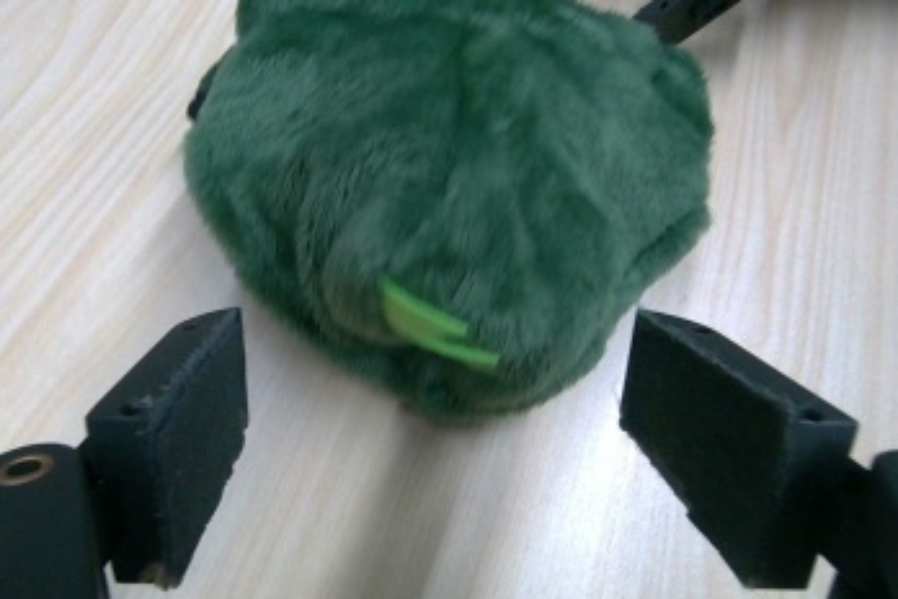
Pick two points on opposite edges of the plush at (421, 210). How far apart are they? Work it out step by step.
Real size ≈ 14.3 cm
Edge pixels: (202, 210), (708, 210)
Size in pixels = 708 - 202 = 506 px
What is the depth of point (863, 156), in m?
0.220
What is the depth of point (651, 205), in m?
0.148
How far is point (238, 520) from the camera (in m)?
0.153
